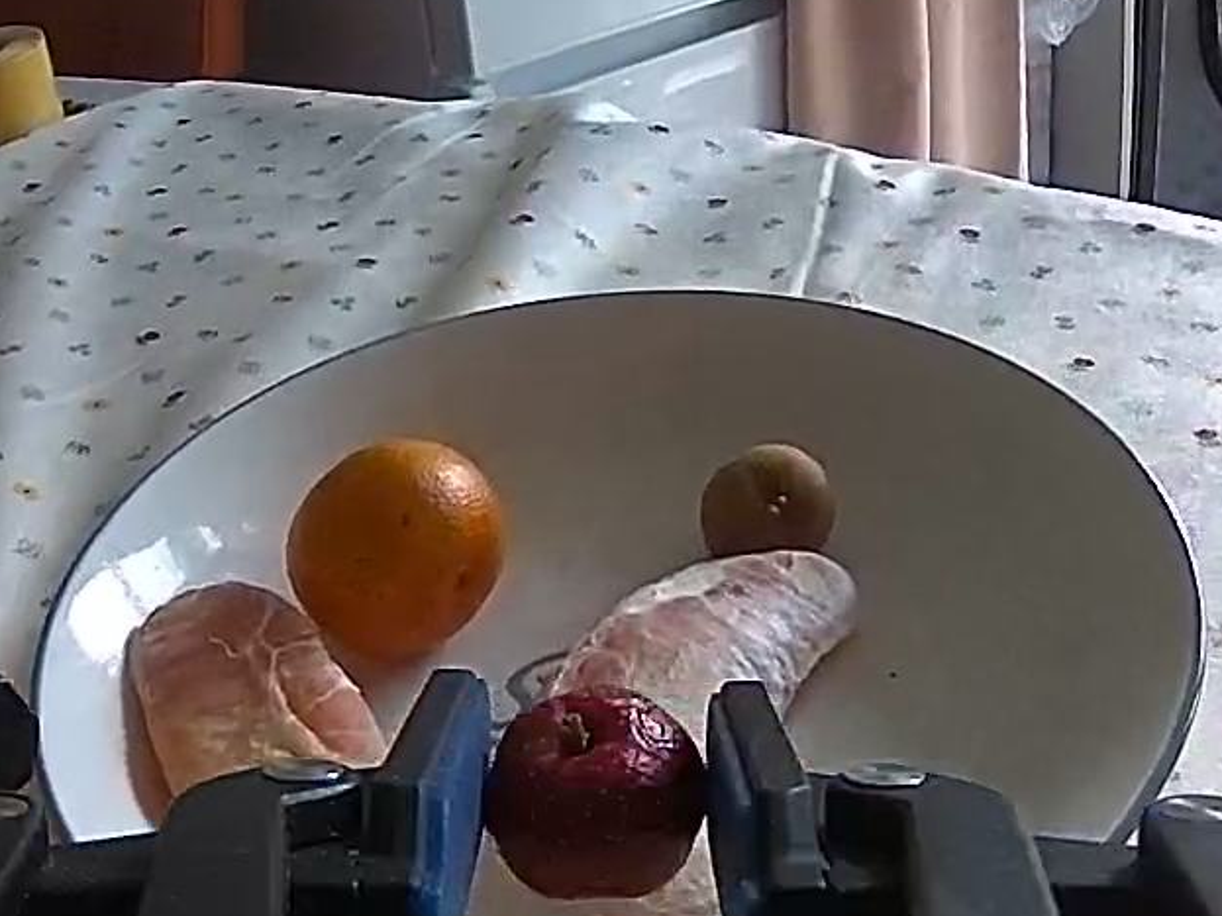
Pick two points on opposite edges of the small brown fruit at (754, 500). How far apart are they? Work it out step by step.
Actual size ≈ 2.7 cm
Edge pixels: (701, 504), (834, 495)
Size in pixels = √((834 − 701)² + (504 − 495)²) = 133 px
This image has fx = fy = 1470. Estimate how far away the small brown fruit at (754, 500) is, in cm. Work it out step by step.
Distance = focal length × actual size / size in pixels = 1470 × 2.7 / 133 = 29.8 cm
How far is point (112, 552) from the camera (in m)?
0.277
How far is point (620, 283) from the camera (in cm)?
43.9
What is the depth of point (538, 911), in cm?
22.9
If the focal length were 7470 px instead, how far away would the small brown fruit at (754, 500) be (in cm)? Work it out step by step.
Distance = focal length × actual size / size in pixels = 7470 × 2.7 / 133 = 151.6 cm
